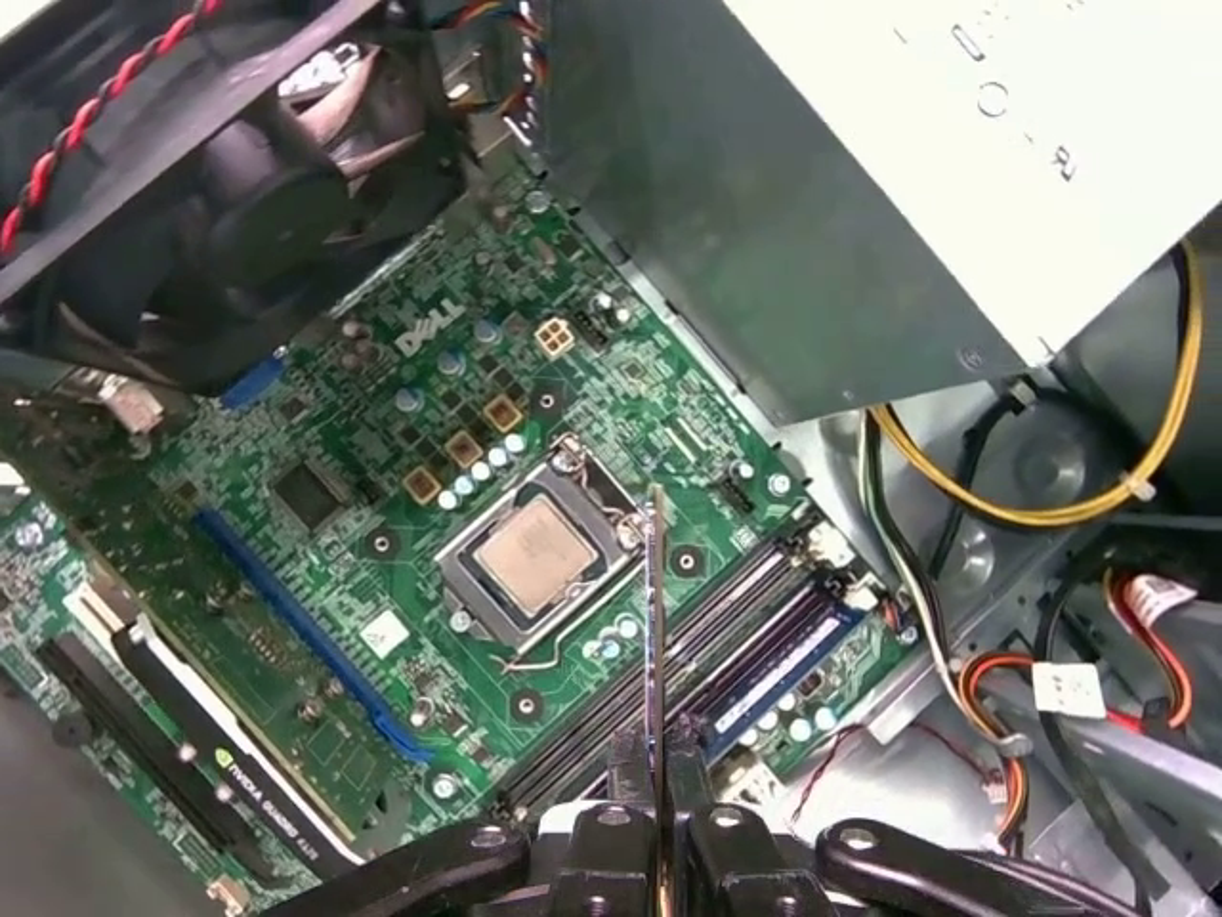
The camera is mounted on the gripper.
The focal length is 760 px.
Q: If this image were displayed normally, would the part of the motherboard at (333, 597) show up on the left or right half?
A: Left
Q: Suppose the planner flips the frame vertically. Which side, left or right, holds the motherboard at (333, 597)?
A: Left
